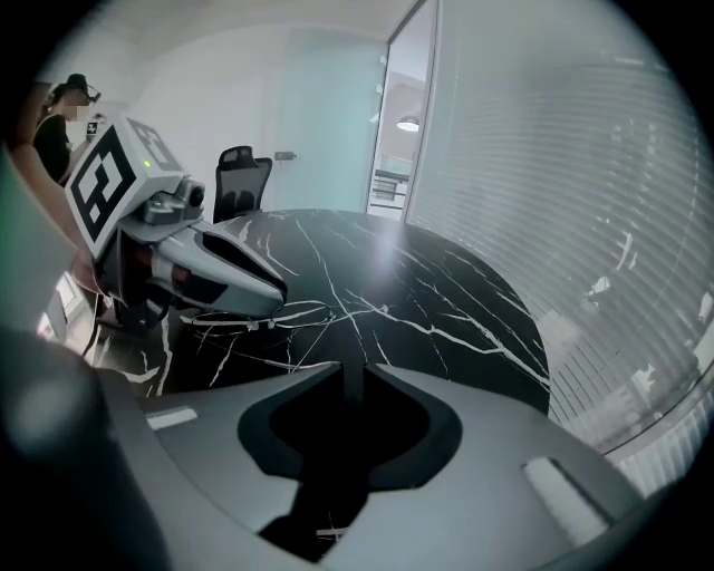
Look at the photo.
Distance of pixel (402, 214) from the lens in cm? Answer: 86.7
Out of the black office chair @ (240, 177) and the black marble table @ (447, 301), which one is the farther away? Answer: black office chair
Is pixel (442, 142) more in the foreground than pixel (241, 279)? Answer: No.
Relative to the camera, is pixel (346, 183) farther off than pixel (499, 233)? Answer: Yes.
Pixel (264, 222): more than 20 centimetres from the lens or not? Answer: Yes.
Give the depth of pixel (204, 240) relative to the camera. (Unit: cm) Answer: 11.3
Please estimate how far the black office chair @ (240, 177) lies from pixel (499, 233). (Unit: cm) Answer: 156.6
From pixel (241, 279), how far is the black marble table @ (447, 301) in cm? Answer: 24.5
